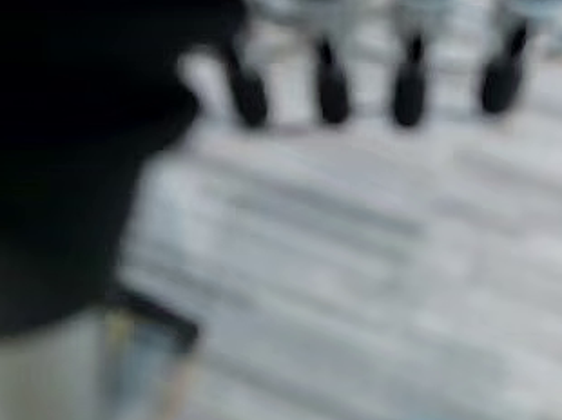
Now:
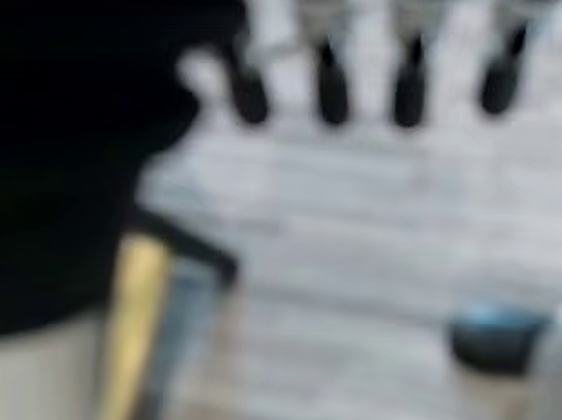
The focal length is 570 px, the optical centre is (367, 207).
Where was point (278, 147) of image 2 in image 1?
[266, 223]
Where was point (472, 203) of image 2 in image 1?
[438, 319]
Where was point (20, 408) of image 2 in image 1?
moved
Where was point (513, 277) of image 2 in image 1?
[462, 402]
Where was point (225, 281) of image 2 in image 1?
[183, 347]
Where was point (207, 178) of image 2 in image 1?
[192, 239]
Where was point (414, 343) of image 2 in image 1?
out of view
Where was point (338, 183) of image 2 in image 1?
[315, 271]
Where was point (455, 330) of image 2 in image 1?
out of view
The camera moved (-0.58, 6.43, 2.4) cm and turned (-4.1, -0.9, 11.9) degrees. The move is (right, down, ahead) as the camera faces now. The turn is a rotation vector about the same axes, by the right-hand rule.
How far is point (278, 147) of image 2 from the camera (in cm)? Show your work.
Match in image 1: (266, 223)
Lens distortion: small
Without the rotation = (266, 223) rotated by (4.1, 0.9, -11.9) degrees = (276, 202)
Shift in y = 202 − 147 = 55 px
Pixels from centre = 202 − 207 = -5 px
Depth = (focal length × move down − pixels from centre × move ahead) ÷ shift = (570 × 6.43 − (-5) × 2.4) ÷ 55 = (3665.1 − (-12)) ÷ 55 = 3677.1 ÷ 55 = 66.9 cm
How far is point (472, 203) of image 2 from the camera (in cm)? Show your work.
Match in image 1: (438, 319)
Lens distortion: small
Without the rotation = (438, 319) rotated by (4.1, 0.9, -11.9) degrees = (463, 260)
Shift in y = 260 − 203 = 57 px
Pixels from centre = 260 − 207 = 53 px
Depth = (focal length × move down − pixels from centre × move ahead) ÷ shift = (570 × 6.43 − 53 × 2.4) ÷ 57 = (3665.1 − 127.2) ÷ 57 = 3537.9 ÷ 57 = 62.1 cm
